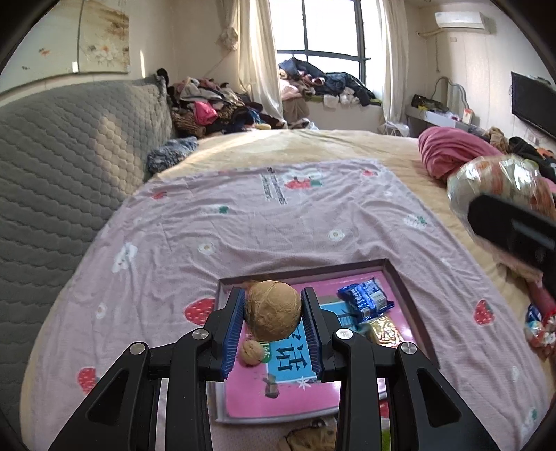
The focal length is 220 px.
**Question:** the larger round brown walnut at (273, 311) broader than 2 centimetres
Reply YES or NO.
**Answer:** YES

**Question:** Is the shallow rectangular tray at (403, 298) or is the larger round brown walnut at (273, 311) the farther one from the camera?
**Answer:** the shallow rectangular tray

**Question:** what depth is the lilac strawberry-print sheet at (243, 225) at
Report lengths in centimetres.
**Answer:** approx. 48.5 centimetres

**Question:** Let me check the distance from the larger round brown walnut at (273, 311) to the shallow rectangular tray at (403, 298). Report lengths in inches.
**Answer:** approx. 11.8 inches

